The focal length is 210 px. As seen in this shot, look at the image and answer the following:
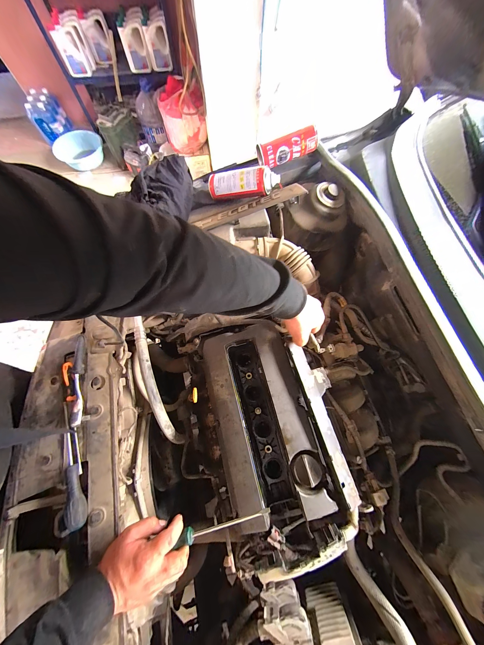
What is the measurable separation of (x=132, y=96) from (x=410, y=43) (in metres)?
2.02

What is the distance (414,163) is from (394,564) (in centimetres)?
94.5

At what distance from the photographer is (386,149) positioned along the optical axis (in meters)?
0.56

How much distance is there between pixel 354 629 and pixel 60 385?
74.4 cm

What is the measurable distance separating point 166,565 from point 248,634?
0.25m

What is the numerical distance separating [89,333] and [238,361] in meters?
0.38

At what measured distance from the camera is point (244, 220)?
547mm

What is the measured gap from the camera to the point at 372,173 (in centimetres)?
55.3

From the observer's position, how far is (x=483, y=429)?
1.156 ft

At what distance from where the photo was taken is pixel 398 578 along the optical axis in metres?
0.45

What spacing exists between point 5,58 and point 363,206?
276.6 centimetres

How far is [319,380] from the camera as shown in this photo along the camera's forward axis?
47.3cm

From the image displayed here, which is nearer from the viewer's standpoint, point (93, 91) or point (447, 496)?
point (447, 496)

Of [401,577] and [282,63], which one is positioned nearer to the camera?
[401,577]

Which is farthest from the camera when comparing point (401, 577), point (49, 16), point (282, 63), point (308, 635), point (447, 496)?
point (49, 16)

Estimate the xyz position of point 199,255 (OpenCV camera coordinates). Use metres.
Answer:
(-0.050, -0.080, 0.252)

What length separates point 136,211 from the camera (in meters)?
0.21

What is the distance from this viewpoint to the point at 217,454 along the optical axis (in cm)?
59.1

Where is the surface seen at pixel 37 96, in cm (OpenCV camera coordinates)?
(-152.3, -168.3, 158.9)

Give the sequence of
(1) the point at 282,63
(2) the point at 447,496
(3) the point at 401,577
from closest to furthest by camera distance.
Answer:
(3) the point at 401,577 → (2) the point at 447,496 → (1) the point at 282,63

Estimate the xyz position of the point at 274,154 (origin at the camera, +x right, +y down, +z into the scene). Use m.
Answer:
(0.088, -0.459, 0.584)

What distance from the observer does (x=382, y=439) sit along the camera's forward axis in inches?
20.65

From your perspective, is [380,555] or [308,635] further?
[380,555]
